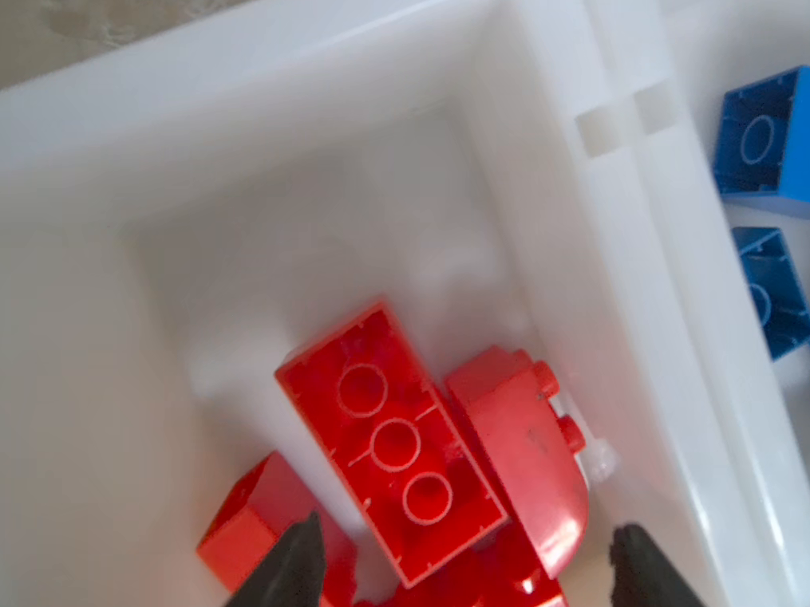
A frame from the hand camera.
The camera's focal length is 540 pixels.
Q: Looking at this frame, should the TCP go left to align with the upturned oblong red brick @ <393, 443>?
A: Yes.
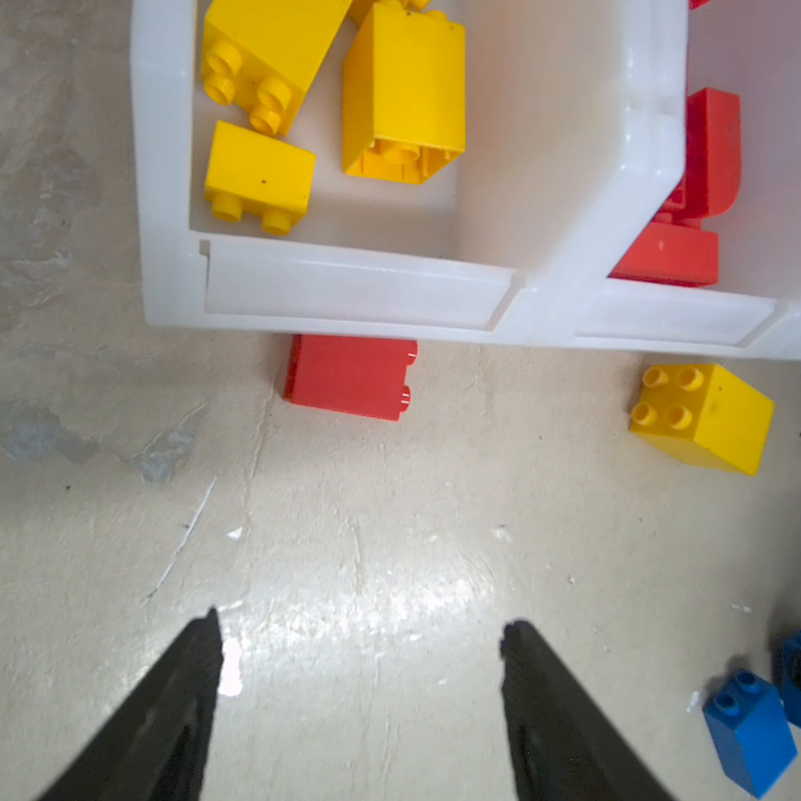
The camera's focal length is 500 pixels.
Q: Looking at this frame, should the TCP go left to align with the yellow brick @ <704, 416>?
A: No.
